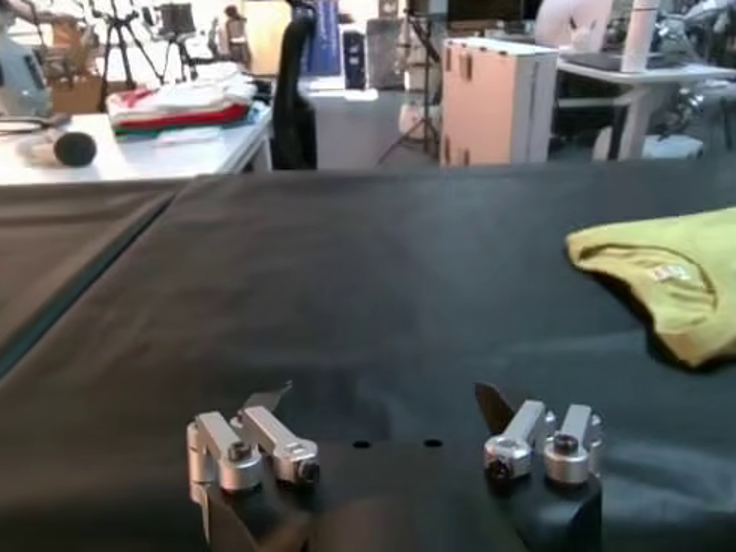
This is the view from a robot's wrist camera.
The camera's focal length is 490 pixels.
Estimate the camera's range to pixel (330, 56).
7248 millimeters
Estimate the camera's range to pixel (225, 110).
1020 millimeters
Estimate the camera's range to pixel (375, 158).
3630 millimeters
